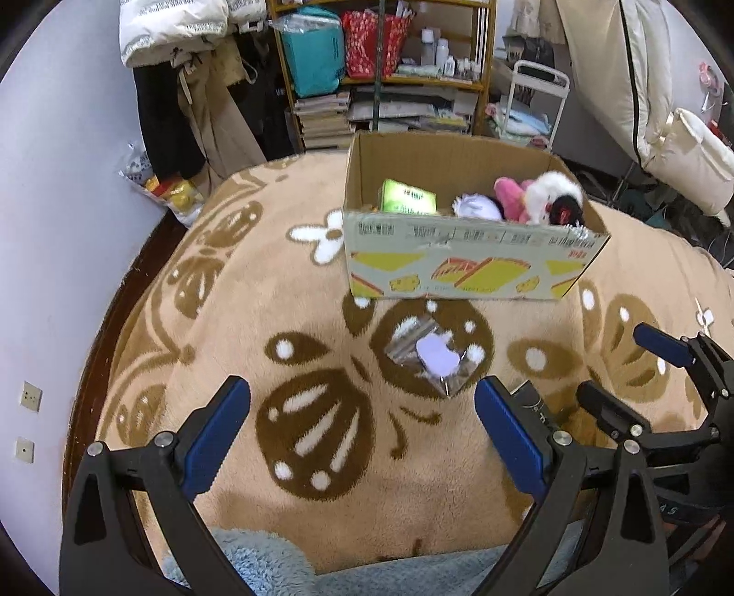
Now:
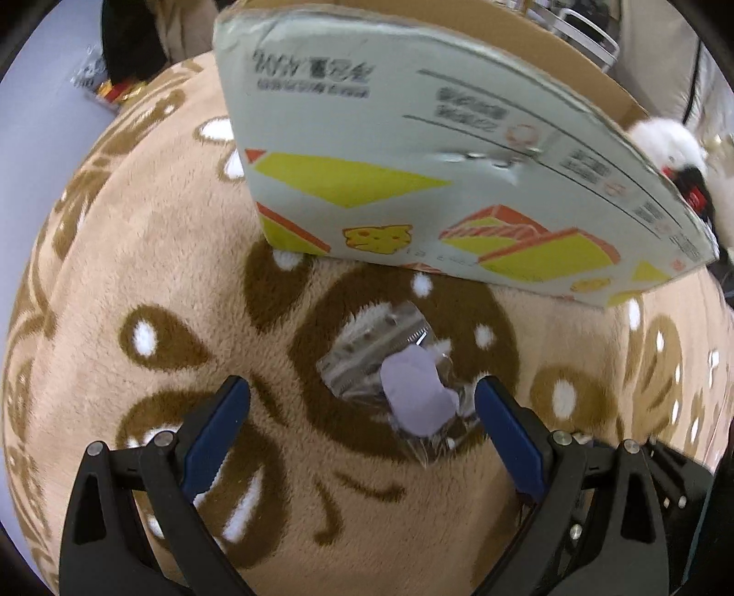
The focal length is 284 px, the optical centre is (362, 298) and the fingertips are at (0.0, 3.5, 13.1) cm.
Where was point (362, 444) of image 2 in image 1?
[412, 388]
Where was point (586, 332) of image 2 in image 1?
[544, 317]
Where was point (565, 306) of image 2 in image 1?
[523, 304]
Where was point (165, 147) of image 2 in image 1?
[268, 245]
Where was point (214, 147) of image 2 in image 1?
[303, 245]
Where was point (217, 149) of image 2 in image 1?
[305, 246]
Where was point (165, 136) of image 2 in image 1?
[265, 238]
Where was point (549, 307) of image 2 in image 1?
[510, 306]
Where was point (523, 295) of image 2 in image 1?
[490, 301]
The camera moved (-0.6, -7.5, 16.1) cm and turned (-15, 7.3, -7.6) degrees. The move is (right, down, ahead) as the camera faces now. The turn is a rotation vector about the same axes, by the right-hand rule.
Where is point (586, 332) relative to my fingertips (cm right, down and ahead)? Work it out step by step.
Same point in image 1: (544, 317)
Lens distortion: too large to triangulate
Depth ≈ 13.6 cm
Right of the camera ≈ 14.0 cm
Down from the camera ≈ 2.1 cm
From the fingertips = (right, down, depth) − fingertips = (14.0, 2.1, 13.6) − (0.0, 3.5, 13.1) = (14.0, -1.4, 0.5) cm
Would closing now pinch that exact spot? no
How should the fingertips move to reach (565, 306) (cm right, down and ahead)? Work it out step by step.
Same point in image 1: (523, 304)
Lens distortion: too large to triangulate
Depth ≈ 13.8 cm
Right of the camera ≈ 12.1 cm
Down from the camera ≈ 0.5 cm
From the fingertips = (right, down, depth) − fingertips = (12.1, 0.5, 13.8) − (0.0, 3.5, 13.1) = (12.1, -3.0, 0.7) cm
Would closing now pinch that exact spot? no
